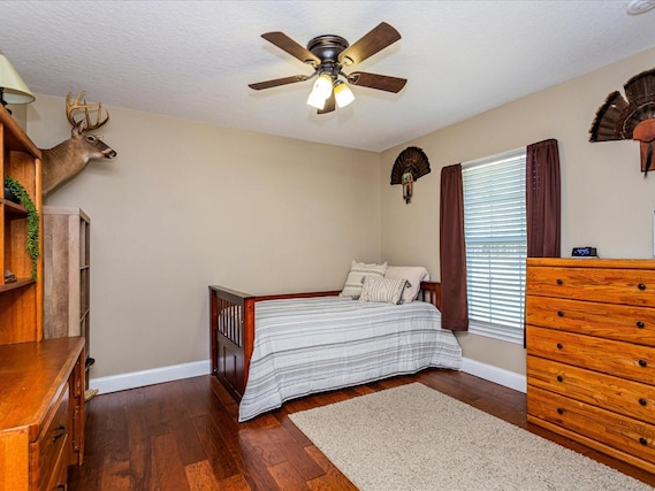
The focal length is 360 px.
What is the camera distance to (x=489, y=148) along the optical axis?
10.9 feet

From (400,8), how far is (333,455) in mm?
2517

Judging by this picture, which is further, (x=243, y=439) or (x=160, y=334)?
(x=160, y=334)

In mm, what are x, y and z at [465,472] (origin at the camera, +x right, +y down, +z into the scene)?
(742, 1219, 1948)

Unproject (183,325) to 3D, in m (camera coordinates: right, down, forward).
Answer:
(-1.39, 0.78, 3.47)

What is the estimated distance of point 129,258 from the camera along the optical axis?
10.7 ft

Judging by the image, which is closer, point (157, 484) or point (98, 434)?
point (157, 484)

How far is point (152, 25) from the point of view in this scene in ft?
6.62

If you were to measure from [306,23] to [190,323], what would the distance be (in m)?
2.78

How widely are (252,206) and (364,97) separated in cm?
161

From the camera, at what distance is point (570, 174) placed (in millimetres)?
2746

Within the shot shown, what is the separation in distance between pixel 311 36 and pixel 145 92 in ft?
5.10

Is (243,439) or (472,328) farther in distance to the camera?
(472,328)

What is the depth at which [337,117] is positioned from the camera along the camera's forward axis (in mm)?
3524

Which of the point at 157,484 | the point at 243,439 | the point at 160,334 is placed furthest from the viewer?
the point at 160,334

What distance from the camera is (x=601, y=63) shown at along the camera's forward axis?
98.5 inches

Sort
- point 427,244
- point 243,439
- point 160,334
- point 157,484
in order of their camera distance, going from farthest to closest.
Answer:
1. point 427,244
2. point 160,334
3. point 243,439
4. point 157,484

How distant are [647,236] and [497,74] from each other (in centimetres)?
147

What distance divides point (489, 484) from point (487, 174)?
2.53 meters

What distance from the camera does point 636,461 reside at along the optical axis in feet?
6.50

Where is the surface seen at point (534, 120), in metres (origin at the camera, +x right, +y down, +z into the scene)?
(1.70, -1.03, 2.98)

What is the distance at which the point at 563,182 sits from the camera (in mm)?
2787

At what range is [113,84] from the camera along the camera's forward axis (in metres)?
2.74
